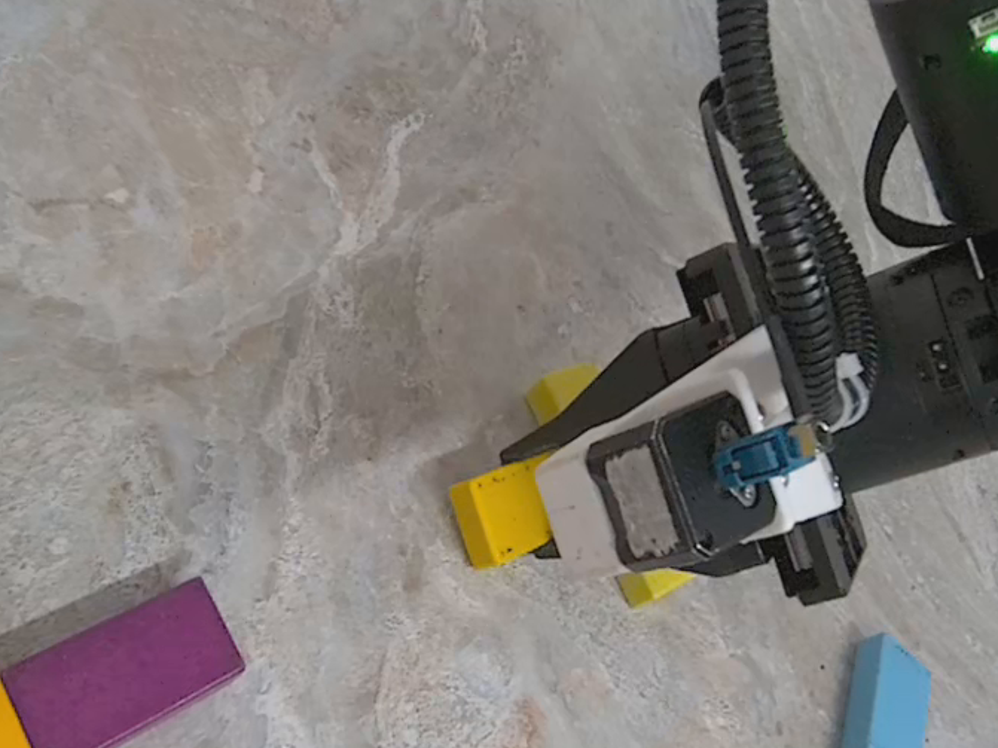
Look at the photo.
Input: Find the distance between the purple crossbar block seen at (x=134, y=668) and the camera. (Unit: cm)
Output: Depth: 26.0 cm.
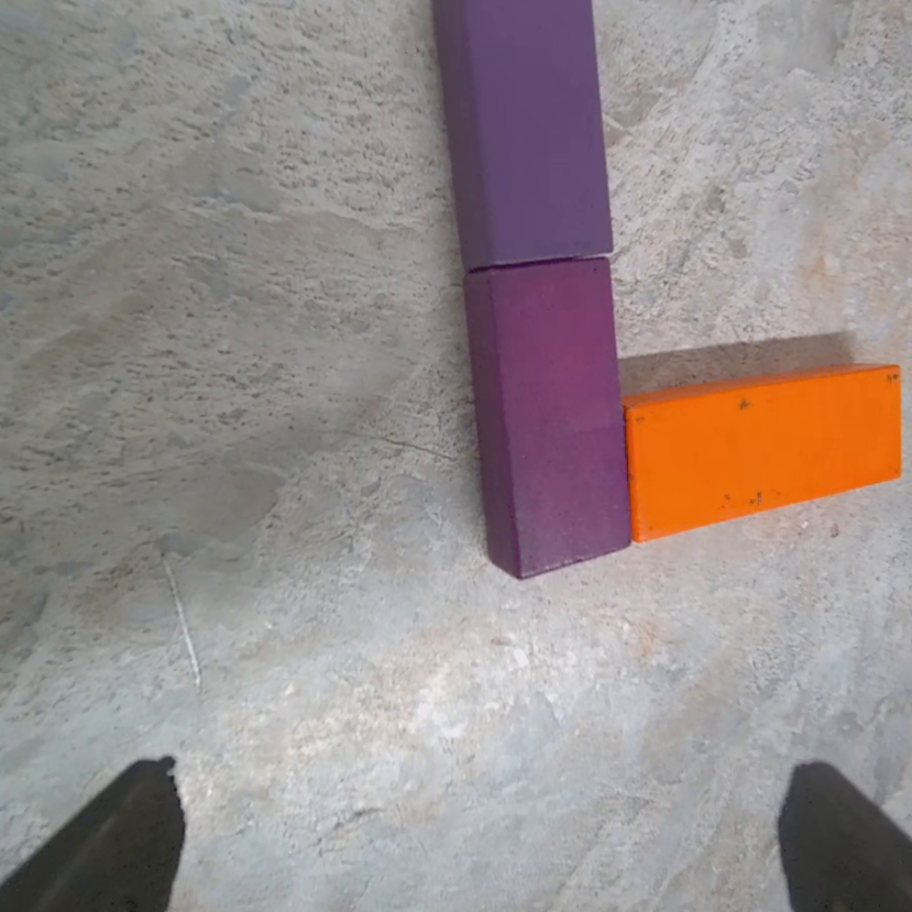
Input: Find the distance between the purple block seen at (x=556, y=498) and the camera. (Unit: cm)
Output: Depth: 14.7 cm.
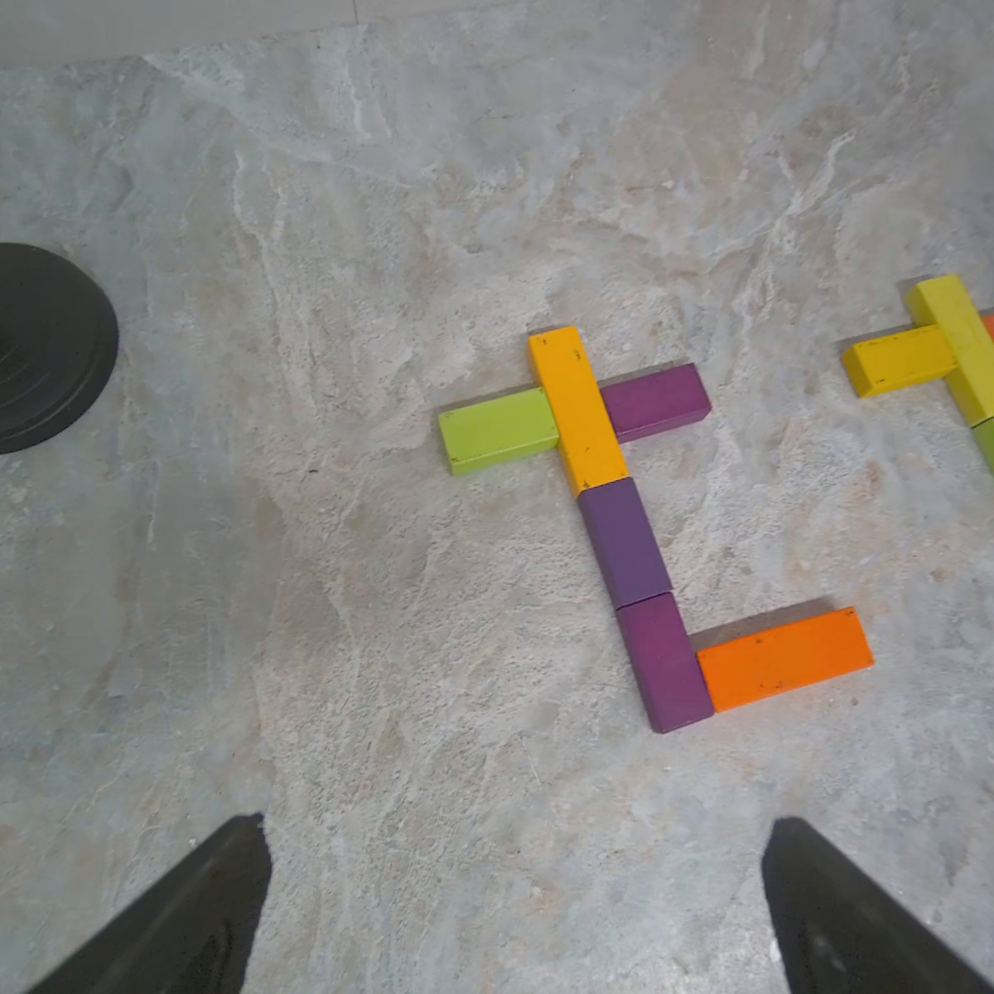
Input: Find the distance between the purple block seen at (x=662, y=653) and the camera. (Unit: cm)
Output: Depth: 26.7 cm.
